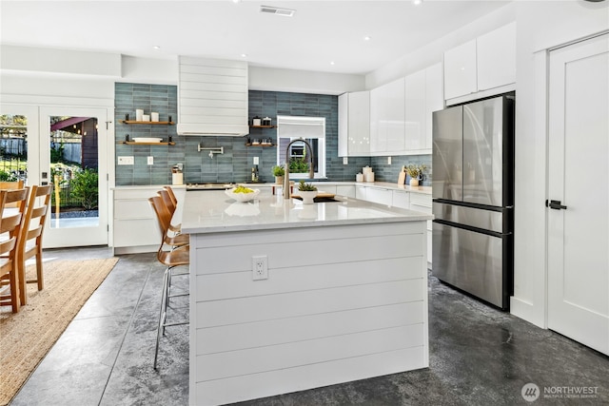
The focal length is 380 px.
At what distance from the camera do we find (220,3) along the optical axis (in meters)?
3.55

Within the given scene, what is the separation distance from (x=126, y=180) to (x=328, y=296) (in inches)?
180

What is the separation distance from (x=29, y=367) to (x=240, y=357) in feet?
4.47

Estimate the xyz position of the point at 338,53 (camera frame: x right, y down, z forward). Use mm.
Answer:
(453, -2002, 5086)

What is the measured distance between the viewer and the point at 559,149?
266 cm

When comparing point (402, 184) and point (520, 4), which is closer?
point (520, 4)

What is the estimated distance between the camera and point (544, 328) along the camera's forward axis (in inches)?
110

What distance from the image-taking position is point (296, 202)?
2971mm

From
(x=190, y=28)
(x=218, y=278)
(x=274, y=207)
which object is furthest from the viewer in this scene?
(x=190, y=28)

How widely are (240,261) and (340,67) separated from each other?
4.64m

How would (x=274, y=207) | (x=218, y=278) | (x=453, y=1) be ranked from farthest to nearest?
(x=453, y=1)
(x=274, y=207)
(x=218, y=278)

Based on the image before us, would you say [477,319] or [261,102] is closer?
[477,319]

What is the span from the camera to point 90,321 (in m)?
2.95

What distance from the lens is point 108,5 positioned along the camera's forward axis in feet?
11.7

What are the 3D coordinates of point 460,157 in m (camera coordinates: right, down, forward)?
(1.43, -0.42, 3.48)

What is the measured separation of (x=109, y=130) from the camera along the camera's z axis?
552 cm

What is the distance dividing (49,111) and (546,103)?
593 centimetres

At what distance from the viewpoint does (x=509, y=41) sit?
3180 mm

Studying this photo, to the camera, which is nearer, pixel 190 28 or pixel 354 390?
pixel 354 390

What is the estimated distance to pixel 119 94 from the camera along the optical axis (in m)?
5.52

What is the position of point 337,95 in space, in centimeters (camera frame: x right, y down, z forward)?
(56, -183, 645)

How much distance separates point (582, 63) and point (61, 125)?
603 cm

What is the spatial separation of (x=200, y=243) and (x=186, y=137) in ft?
14.3
